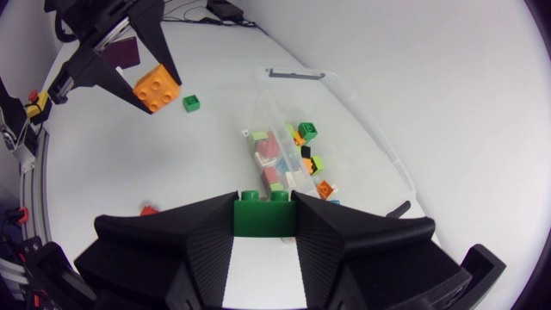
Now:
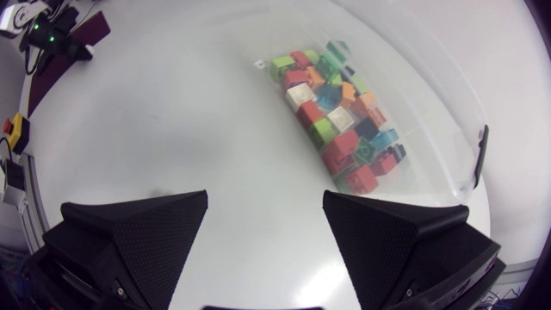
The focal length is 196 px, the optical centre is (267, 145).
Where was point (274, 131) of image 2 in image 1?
[241, 184]
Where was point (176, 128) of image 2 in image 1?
[173, 163]
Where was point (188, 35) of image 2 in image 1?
[198, 93]
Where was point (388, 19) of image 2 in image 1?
[366, 105]
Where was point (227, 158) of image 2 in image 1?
[203, 194]
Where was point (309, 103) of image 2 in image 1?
[270, 169]
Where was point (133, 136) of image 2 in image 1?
[140, 158]
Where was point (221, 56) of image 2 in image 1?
[218, 119]
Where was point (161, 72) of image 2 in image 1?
[172, 117]
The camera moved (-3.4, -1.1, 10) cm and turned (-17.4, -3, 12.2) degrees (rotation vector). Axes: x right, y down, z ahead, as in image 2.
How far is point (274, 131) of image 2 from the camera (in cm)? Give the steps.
In image 1: (241, 184)
Lens distortion: small
Corrected for the turn = (241, 184) rotated by (17.4, 3, -12.2) degrees = (254, 128)
Shift in x = 254 − 274 = -20 px
Pixels from centre = 254 − 267 = -13 px
Depth = (focal length × move right − pixels from centre × move ahead) ÷ shift = (196 × (-3.4) − (-13) × 10) ÷ (-20) = (-666.4 − (-130)) ÷ (-20) = -536.4 ÷ (-20) = 26.8 cm
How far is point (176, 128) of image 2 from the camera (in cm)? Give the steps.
In image 1: (173, 163)
Lens distortion: too large to triangulate
Depth ≈ 25.4 cm
